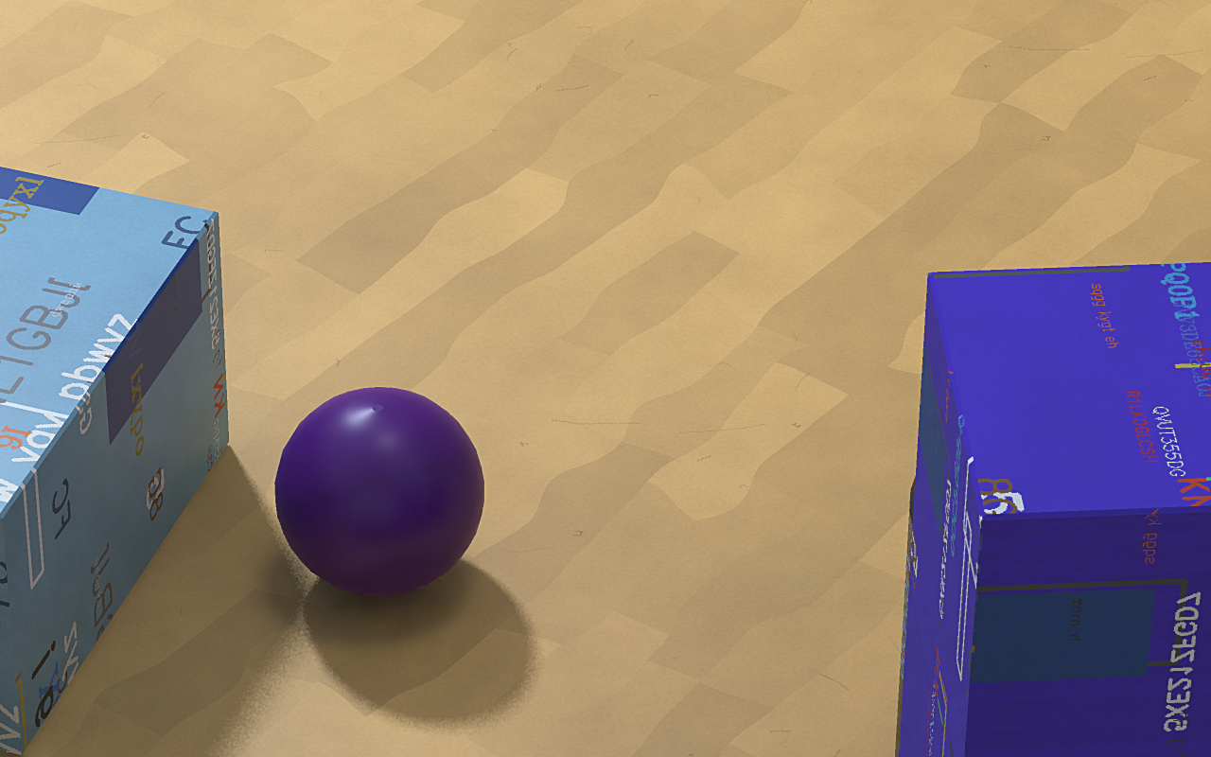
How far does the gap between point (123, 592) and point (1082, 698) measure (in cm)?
34.3

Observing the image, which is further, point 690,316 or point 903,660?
point 690,316

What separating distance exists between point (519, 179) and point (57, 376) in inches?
8.55

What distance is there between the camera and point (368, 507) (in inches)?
44.24

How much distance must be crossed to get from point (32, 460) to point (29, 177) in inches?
4.31

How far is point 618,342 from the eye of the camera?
1236mm

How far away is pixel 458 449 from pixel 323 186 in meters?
0.172

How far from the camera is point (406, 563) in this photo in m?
1.131

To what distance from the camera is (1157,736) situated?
2.876 feet

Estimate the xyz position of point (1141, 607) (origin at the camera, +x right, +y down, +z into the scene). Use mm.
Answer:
(93, 40, 858)

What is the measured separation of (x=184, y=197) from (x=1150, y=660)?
0.477 m

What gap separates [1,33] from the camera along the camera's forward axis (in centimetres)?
134.6

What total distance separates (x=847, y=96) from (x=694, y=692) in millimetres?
249

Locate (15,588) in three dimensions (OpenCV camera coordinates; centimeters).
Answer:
(-12.9, 4.6, 108.4)

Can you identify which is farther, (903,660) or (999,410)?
(903,660)

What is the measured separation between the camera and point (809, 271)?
126.1 cm

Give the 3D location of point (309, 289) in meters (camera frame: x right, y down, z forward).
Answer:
(-0.075, -0.023, 1.253)

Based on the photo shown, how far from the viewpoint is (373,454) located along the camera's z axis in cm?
112.5

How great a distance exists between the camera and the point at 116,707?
1123mm

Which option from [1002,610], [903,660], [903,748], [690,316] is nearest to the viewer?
[1002,610]

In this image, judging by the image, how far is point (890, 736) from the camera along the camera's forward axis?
111.8 centimetres

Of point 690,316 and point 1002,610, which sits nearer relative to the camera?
point 1002,610

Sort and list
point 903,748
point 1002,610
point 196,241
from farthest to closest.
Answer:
point 196,241 → point 903,748 → point 1002,610
